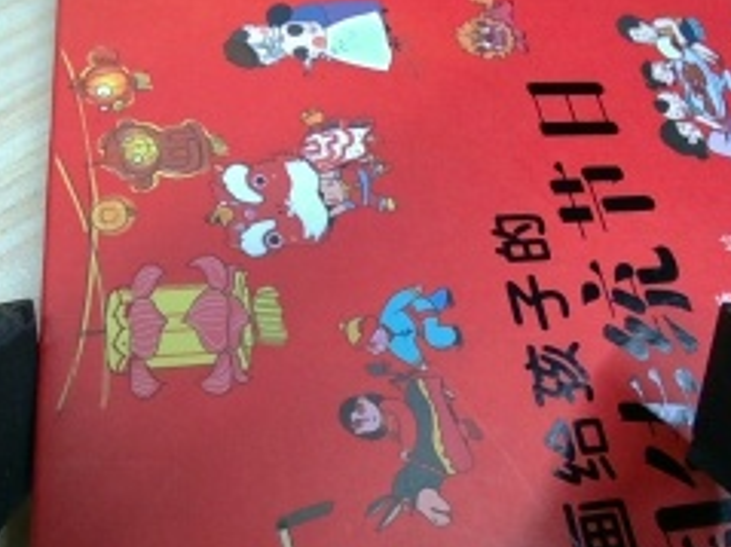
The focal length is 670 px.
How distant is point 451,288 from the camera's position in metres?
0.09

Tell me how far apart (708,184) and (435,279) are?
50 mm

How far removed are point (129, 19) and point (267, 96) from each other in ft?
0.09

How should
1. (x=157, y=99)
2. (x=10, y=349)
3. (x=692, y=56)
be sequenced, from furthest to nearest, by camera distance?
1. (x=692, y=56)
2. (x=157, y=99)
3. (x=10, y=349)

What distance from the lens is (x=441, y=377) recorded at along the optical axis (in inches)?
3.45

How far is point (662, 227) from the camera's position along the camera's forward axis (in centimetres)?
10.4

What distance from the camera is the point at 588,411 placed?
9.0 cm

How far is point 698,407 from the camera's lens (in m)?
0.09

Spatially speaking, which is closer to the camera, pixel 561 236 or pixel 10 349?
pixel 10 349

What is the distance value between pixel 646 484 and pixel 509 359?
0.90 inches

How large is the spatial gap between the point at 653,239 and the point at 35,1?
121mm

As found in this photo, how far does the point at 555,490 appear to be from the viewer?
84 mm

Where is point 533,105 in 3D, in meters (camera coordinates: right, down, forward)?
(0.027, -0.027, 0.110)

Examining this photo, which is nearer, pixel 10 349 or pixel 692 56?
pixel 10 349

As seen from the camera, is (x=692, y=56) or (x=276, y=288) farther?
(x=692, y=56)

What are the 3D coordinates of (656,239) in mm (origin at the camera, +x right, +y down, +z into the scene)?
(43, -5, 103)

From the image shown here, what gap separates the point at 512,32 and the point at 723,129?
0.127 feet

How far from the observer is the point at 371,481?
0.08m

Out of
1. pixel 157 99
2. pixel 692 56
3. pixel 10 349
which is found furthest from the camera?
pixel 692 56

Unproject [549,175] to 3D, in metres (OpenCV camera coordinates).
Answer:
(0.028, -0.015, 0.104)

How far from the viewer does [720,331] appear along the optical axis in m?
0.08

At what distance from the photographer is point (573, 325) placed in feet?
0.31

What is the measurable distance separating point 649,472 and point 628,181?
0.146 ft
